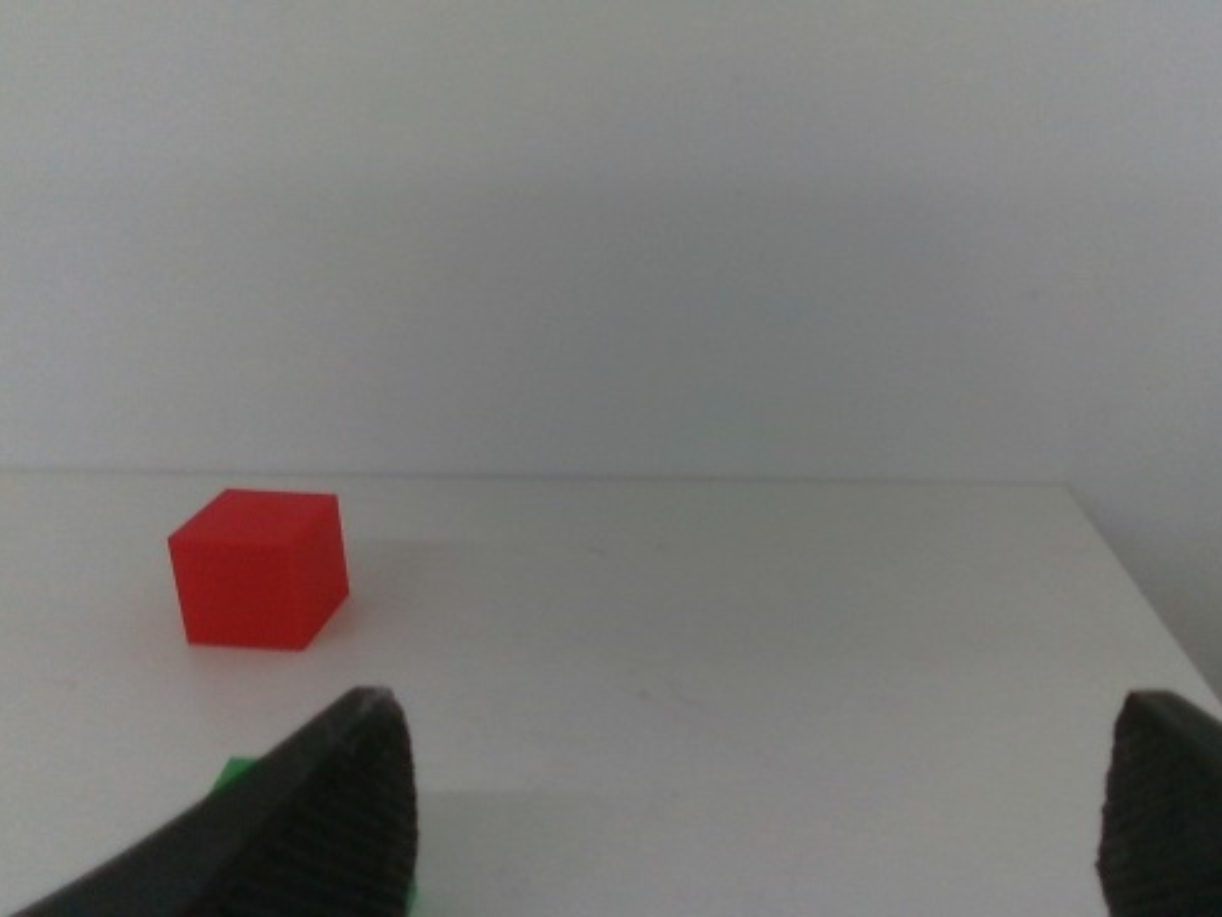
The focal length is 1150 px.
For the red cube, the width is 7 cm.
